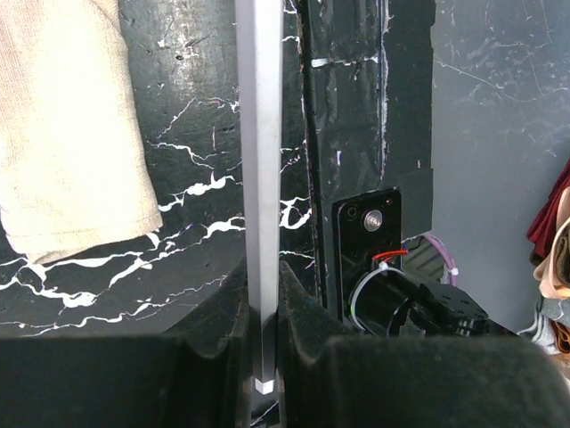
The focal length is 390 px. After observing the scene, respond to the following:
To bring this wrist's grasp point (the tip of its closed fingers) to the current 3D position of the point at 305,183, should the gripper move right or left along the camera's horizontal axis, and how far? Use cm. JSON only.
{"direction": "right", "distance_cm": 2.4}

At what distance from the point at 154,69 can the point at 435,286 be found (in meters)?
0.250

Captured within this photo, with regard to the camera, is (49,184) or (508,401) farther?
(49,184)

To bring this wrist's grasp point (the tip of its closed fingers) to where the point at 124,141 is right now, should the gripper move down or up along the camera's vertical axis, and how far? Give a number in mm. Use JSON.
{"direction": "up", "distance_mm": 62}

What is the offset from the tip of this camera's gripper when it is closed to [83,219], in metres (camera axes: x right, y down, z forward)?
(-0.110, -0.016, 0.071)

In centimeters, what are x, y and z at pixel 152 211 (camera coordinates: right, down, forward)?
(-8.5, -0.1, 24.3)

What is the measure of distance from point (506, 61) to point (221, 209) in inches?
12.21

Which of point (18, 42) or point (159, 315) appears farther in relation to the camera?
point (159, 315)

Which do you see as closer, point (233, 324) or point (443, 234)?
point (233, 324)

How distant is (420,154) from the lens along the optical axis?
0.358 meters

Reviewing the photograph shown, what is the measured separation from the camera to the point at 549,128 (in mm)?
436

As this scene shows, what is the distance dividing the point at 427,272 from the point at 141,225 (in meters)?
0.298

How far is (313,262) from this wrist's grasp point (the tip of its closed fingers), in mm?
194

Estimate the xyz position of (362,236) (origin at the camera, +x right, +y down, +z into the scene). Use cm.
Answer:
(7.2, 2.1, 36.0)

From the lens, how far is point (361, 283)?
13.69 inches

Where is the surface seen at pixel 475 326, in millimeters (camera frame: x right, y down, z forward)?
(125, 74, 256)

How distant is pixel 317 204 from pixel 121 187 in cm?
16.3

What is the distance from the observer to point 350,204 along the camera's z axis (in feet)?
1.132

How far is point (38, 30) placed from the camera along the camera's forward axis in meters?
0.186

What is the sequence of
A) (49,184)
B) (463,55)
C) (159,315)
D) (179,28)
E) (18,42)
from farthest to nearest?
1. (463,55)
2. (159,315)
3. (179,28)
4. (49,184)
5. (18,42)

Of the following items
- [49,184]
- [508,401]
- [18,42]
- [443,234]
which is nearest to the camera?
[508,401]

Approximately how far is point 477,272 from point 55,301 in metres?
0.422

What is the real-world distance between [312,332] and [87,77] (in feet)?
0.639

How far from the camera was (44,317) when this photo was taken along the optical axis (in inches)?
9.86

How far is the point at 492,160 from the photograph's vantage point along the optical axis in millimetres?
406

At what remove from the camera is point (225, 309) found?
3.56 inches

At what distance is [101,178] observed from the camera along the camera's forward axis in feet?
0.722
